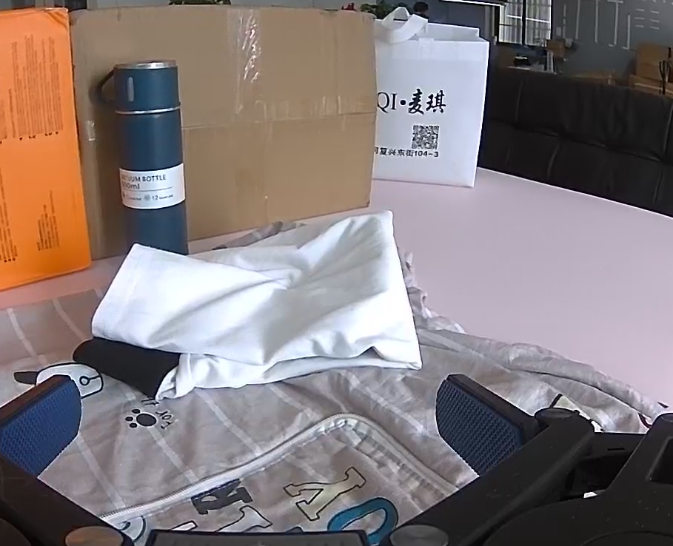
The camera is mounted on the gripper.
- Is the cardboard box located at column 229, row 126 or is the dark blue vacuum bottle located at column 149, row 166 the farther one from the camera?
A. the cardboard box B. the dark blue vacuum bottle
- A
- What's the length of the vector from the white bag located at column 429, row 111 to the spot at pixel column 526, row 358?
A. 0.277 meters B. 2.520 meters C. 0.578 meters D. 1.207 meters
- C
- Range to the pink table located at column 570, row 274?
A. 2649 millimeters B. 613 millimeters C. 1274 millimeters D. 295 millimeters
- B
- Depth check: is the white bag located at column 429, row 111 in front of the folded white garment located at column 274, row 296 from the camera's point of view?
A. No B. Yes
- A
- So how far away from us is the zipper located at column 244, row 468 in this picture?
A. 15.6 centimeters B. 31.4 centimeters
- B
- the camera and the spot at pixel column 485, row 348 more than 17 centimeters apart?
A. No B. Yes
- B
